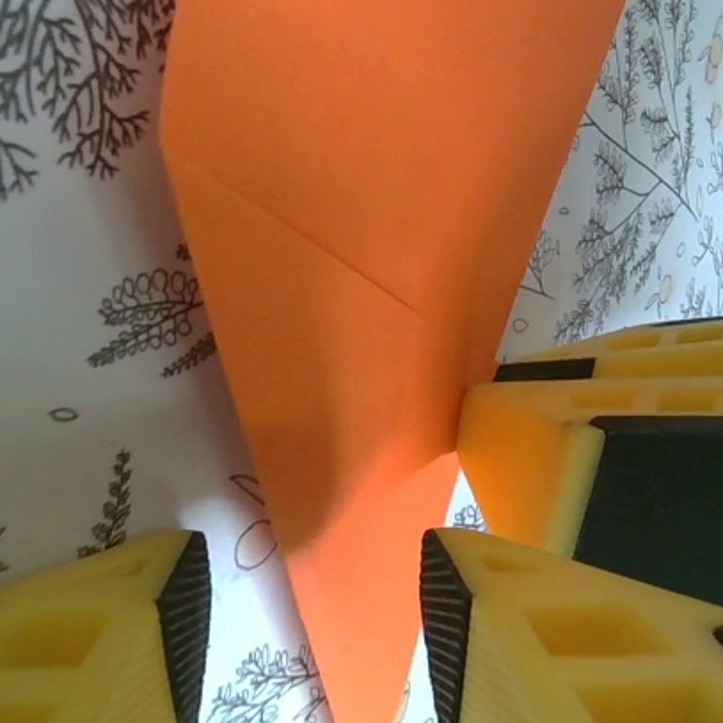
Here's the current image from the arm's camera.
The orange sheet at (389, 41): how far in front of the fingers, along the direction the hand points? Answer in cm. Reply in plain English. Ignoring sideways offset, the orange sheet at (389, 41) is ahead of the fingertips along the tool axis by 3.2cm.
Test item: indicate whether the orange sheet at (389, 41) is located left or right of the gripper. Reply in plain English. To reach the orange sheet at (389, 41), the hand has to go right.
